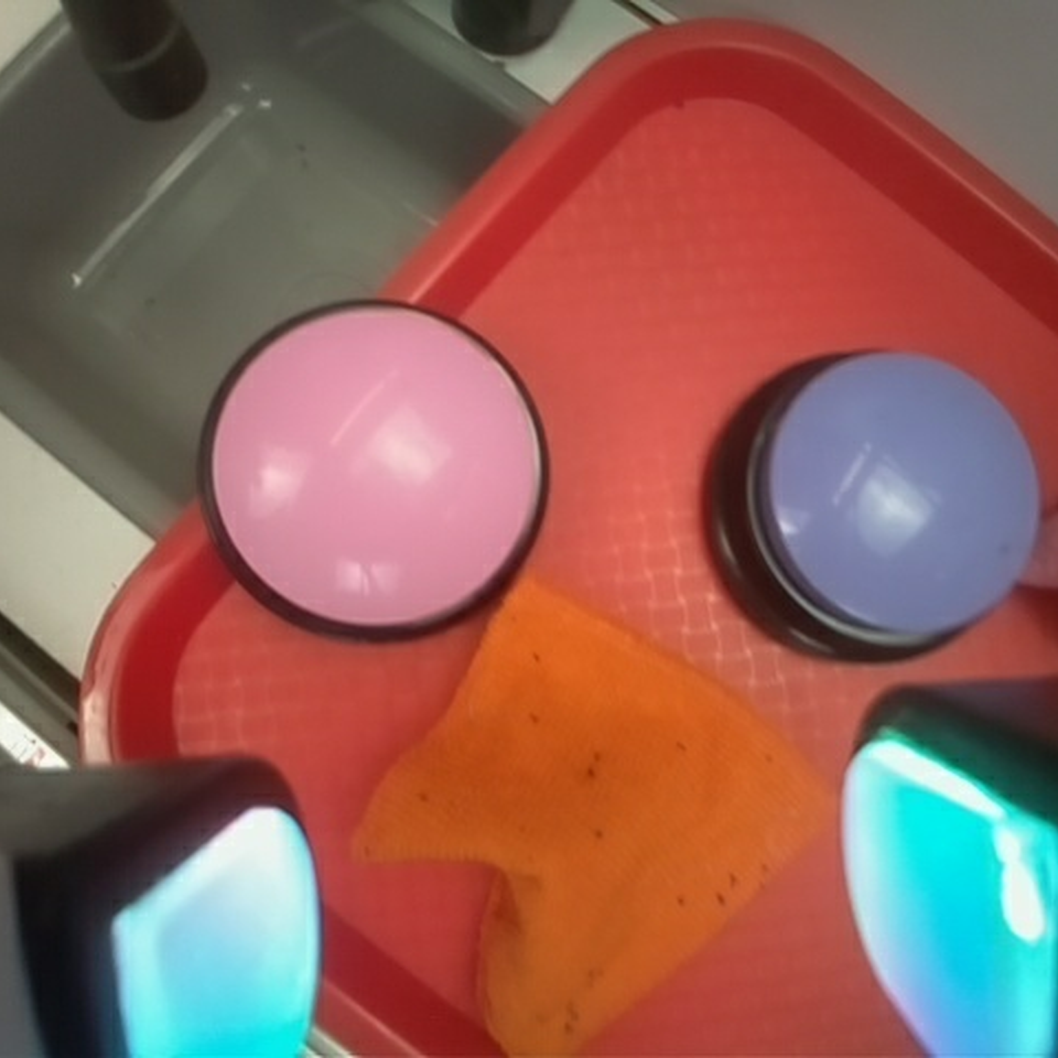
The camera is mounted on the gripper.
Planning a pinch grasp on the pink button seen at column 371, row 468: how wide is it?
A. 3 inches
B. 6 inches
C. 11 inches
A
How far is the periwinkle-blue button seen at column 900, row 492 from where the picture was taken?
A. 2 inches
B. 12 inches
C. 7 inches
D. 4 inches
C
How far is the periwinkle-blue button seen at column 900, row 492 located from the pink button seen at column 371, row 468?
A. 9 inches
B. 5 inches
B
